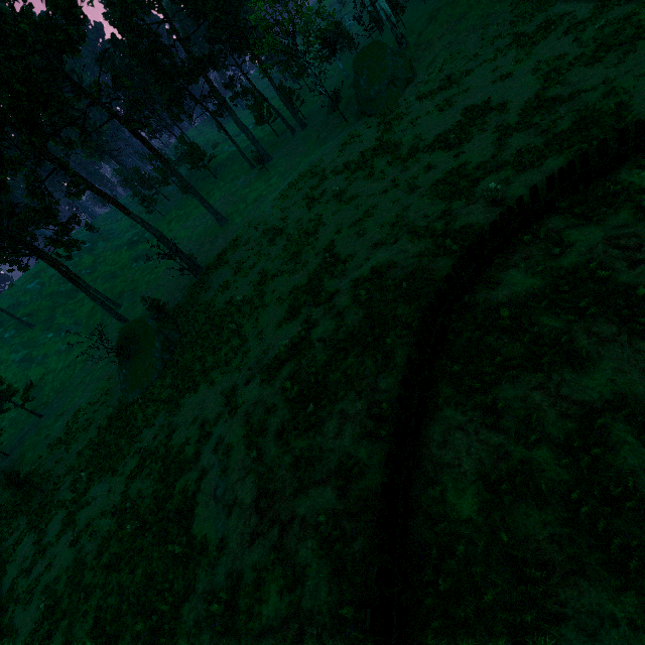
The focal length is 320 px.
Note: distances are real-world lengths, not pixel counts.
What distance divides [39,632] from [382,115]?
1653 inches

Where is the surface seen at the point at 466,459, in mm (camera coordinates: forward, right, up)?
(7055, 3142, -2987)

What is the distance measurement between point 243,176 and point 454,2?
35250mm

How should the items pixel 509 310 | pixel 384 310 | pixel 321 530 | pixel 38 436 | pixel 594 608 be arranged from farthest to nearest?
pixel 38 436 → pixel 384 310 → pixel 509 310 → pixel 321 530 → pixel 594 608

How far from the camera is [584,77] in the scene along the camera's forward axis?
50.2 ft

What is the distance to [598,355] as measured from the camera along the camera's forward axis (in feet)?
26.2

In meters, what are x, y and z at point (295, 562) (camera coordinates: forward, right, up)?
(7.32, -0.61, -5.46)

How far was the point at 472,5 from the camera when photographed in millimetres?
29250

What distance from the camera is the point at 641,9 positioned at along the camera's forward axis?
1564 cm

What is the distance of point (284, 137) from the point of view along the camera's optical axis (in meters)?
55.1

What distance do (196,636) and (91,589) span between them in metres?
8.41

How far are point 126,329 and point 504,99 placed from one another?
107 feet

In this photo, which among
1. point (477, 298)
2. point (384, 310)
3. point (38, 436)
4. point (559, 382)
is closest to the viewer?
point (559, 382)

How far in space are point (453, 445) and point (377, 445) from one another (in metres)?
1.88

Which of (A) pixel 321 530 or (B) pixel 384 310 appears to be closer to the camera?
(A) pixel 321 530

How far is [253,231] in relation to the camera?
111 ft

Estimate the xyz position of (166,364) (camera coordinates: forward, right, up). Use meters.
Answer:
(25.59, -12.36, -3.32)

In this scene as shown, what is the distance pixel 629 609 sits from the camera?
5.16 m

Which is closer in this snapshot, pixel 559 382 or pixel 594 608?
pixel 594 608

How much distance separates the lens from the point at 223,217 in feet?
142

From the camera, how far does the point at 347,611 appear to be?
5.86 m

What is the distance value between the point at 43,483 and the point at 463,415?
33.1 metres

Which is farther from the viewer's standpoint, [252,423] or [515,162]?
[515,162]
